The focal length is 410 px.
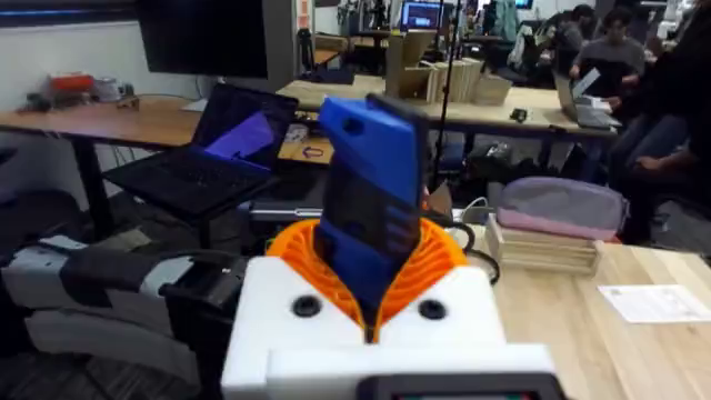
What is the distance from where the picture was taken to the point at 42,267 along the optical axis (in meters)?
0.38

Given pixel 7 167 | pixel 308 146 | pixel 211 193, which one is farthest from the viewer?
pixel 7 167

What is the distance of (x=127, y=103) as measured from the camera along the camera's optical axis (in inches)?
70.79

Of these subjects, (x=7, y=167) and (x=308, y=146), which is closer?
(x=308, y=146)

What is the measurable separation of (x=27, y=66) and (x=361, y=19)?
120.49 inches

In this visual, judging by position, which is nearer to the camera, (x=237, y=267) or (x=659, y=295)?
(x=237, y=267)

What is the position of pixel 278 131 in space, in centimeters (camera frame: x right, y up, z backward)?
(-20.4, 15.5, -100.7)

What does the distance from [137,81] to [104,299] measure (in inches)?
86.31

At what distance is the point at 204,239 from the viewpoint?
102.3cm

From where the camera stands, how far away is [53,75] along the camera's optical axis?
1775 mm

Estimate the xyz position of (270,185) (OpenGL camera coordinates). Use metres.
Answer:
(-0.210, 0.021, -0.949)

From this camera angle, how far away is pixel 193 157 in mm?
1042

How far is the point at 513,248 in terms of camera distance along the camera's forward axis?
2.453 feet

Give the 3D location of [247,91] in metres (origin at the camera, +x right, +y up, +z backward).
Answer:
(-0.300, 0.271, -1.075)

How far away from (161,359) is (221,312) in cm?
10.2

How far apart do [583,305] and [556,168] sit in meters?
2.22

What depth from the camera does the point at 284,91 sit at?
2.07m

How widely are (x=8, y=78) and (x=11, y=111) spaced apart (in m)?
0.13

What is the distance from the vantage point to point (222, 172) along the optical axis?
969 millimetres

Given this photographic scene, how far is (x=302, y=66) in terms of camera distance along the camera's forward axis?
9.454ft

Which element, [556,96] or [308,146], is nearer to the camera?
[308,146]

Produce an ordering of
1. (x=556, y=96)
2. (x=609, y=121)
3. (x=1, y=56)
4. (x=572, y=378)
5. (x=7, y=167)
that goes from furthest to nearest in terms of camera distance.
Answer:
(x=556, y=96)
(x=609, y=121)
(x=7, y=167)
(x=1, y=56)
(x=572, y=378)

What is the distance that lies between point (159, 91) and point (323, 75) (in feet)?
3.16
